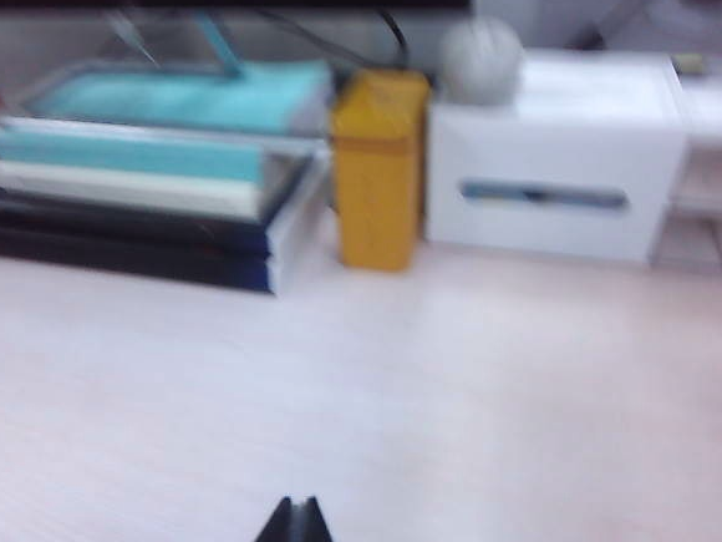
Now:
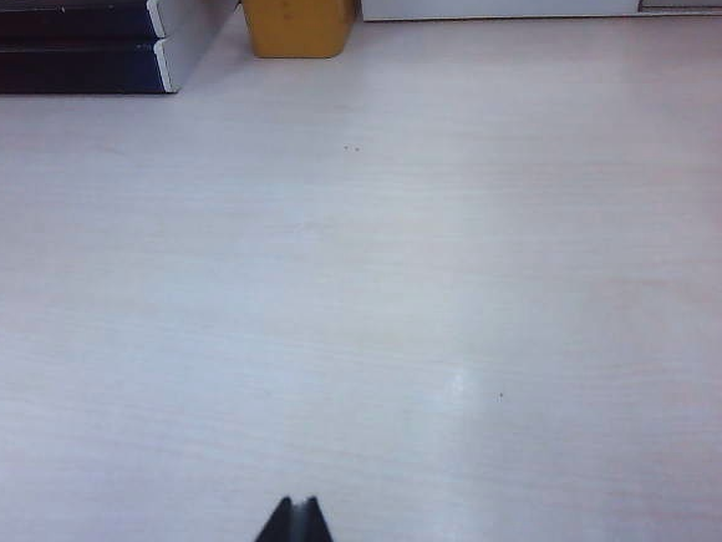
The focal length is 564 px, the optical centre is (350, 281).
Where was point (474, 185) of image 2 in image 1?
[509, 412]
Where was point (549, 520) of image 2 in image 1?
out of view
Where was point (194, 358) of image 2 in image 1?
out of view
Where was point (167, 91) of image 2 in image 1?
[273, 293]
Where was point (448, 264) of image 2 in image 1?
[486, 485]
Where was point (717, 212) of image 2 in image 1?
[695, 463]
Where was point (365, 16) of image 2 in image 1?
[428, 236]
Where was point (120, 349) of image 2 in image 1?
[241, 530]
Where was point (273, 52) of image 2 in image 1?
[355, 263]
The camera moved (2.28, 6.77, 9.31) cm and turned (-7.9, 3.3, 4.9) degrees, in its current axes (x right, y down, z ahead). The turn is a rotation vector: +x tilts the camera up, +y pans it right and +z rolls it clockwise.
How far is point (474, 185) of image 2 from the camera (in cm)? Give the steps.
In image 1: (509, 412)
Lens distortion: small
Corrected for the turn = (509, 412) rotated by (7.9, -3.3, -4.9) degrees = (479, 319)
Shift in y = 319 - 185 = 134 px
Pixels from centre = 319 - 281 = 38 px
Depth = (focal length * move down - pixels from centre * move ahead) / shift = (564 * 6.77 - 38 * 9.31) / 134 = (3818.28 - 353.78) / 134 = 3464.5 / 134 = 25.9 cm
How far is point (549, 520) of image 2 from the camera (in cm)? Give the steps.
In image 1: out of view, so can't triangulate
Estimated depth ≈ 16.2 cm
